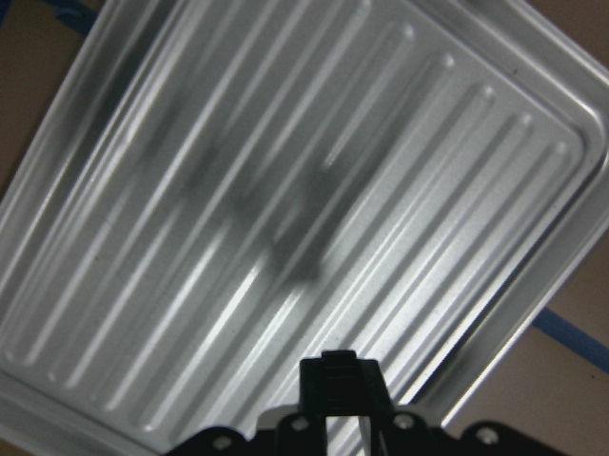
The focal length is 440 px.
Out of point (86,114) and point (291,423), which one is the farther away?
point (86,114)
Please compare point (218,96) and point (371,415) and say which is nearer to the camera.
point (371,415)
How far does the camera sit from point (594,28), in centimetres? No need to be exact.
17
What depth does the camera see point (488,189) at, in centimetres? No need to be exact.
18
